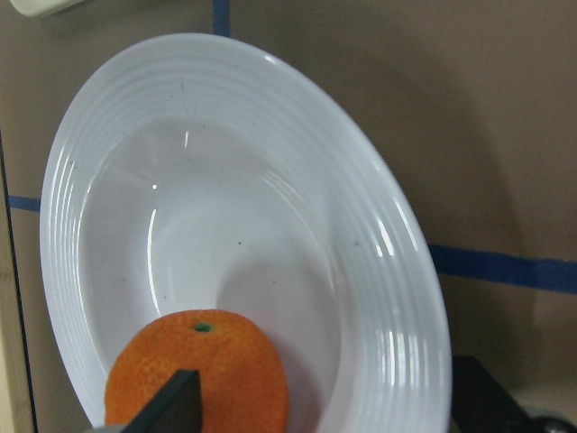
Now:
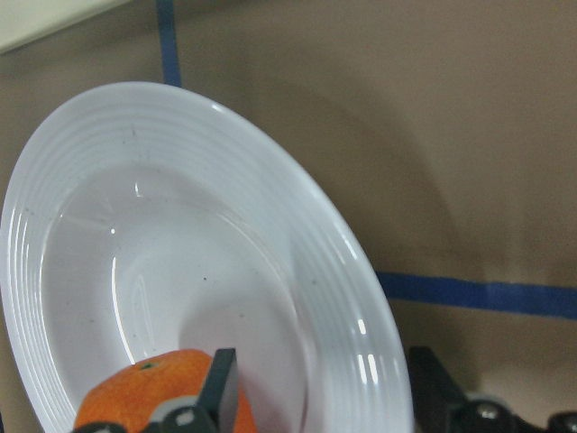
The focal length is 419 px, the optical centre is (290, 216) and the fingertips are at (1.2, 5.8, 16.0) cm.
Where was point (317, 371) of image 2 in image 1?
[350, 337]
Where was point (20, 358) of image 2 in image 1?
[53, 309]
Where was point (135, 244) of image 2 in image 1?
[173, 204]
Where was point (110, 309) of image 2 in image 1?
[144, 269]
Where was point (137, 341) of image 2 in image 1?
[167, 303]
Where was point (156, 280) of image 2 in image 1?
[191, 242]
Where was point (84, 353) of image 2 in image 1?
[115, 311]
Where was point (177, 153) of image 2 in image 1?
[224, 109]
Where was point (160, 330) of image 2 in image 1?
[190, 293]
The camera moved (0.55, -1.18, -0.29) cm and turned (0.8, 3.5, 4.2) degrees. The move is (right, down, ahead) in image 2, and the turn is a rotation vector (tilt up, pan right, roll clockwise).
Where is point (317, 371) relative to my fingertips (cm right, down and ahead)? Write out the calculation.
Same point in image 1: (350, 337)
Lens distortion: small
Without the rotation = (350, 337) rotated by (-0.8, -3.5, -4.2) degrees = (333, 339)
Parallax in y = 339 − 371 = -32 px
Pixels from centre = 339 − 216 = 123 px
Depth = (focal length × move down − pixels from centre × move ahead) ÷ parallax = (419 × (-1.18) − 123 × (-0.29)) ÷ (-32) = (-494.42 − (-35.67)) ÷ (-32) = -458.75 ÷ (-32) = 14.3 cm
Right of the camera = (x − centre x) × depth ÷ focal length = (317 − 290) × 14.3 ÷ 419 = 0.9 cm
Down from the camera = (y − centre y) × depth ÷ focal length = (371 − 216) × 14.3 ÷ 419 = 5.3 cm
From the fingertips = (right, down, depth) − fingertips = (0.9, 5.3, 14.3) − (1.2, 5.8, 16.0) = (-0.3, -0.5, -1.7) cm
If I closed now, would that point be between the fingertips? yes
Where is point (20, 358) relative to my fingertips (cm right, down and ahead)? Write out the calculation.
Same point in image 1: (53, 309)
Lens distortion: small
Without the rotation = (53, 309) rotated by (-0.8, -3.5, -4.2) degrees = (25, 338)
Parallax in y = 338 − 358 = -20 px
Pixels from centre = 338 − 216 = 122 px
Depth = (focal length × move down − pixels from centre × move ahead) ÷ parallax = (419 × (-1.18) − 122 × (-0.29)) ÷ (-20) = (-494.42 − (-35.38)) ÷ (-20) = -459.04 ÷ (-20) = 23.0 cm
Right of the camera = (x − centre x) × depth ÷ focal length = (20 − 290) × 23.0 ÷ 419 = -14.8 cm
Down from the camera = (y − centre y) × depth ÷ focal length = (358 − 216) × 23.0 ÷ 419 = 7.8 cm
From the fingertips = (right, down, depth) − fingertips = (-14.8, 7.8, 23.0) − (1.2, 5.8, 16.0) = (-16.0, 2.0, 7.0) cm
If I closed now, would that point be between the fingertips? no
